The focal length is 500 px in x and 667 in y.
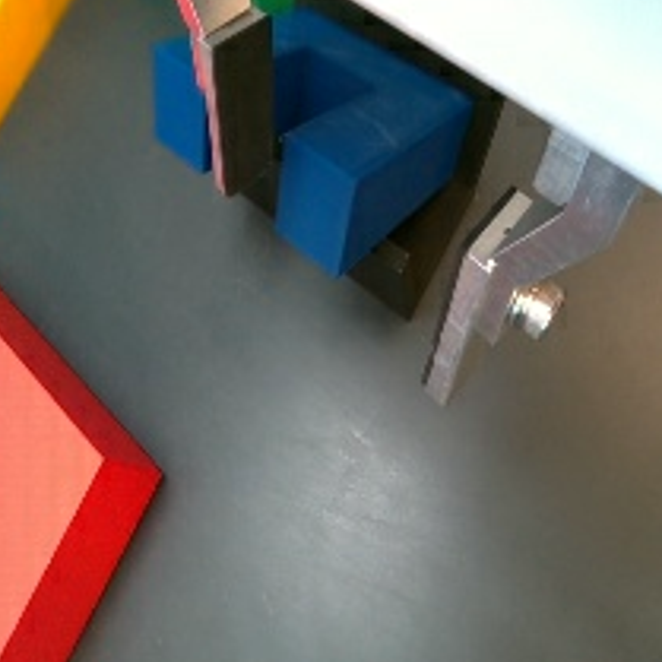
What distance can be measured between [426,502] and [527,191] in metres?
0.123

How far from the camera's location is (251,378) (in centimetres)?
25.6

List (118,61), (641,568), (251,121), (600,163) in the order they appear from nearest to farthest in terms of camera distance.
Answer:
(600,163)
(251,121)
(641,568)
(118,61)

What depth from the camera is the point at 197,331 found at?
0.269m

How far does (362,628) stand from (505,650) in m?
0.059

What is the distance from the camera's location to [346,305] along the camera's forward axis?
0.254m

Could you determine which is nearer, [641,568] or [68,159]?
[641,568]

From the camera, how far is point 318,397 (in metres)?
0.246

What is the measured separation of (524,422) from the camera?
0.223m

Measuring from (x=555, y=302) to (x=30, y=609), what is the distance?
219 mm

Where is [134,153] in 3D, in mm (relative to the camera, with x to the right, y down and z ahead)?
(-124, -84, 308)

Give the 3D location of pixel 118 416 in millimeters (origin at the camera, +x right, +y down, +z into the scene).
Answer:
(-118, 36, 268)

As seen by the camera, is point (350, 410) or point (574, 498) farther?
point (350, 410)

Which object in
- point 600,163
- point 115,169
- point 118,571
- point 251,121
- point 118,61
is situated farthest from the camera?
point 118,61

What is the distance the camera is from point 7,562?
0.203 meters

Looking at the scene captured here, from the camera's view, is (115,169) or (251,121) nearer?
(251,121)

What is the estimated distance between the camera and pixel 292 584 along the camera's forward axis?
22.8 centimetres

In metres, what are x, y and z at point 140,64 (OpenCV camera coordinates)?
(-0.125, -0.132, 0.324)

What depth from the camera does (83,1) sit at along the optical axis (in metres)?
0.351

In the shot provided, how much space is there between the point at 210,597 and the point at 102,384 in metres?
0.111

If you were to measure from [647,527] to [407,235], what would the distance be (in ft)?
0.456

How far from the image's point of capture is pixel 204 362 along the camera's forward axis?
264 mm

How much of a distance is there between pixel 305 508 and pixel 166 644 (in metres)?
0.086
